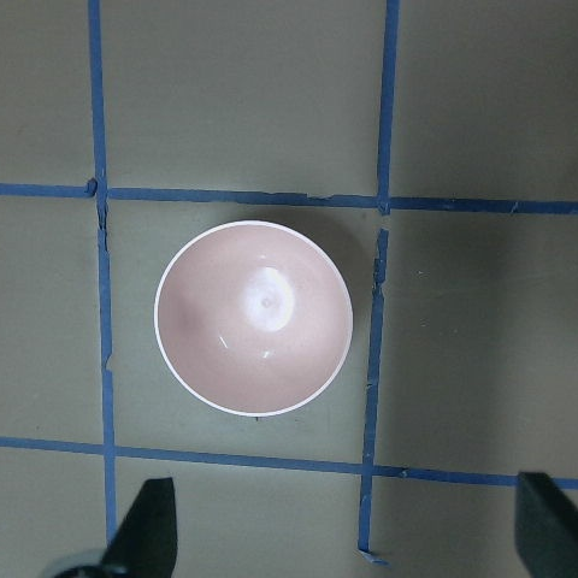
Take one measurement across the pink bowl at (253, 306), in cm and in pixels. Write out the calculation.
Real size: about 14.8 cm
Edges: (183, 248), (324, 389)
Size in the image = sqrt((324 - 183)^2 + (389 - 248)^2) = 199 px
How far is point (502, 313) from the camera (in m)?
0.466
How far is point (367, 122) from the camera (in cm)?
44.8
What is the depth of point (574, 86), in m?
0.428
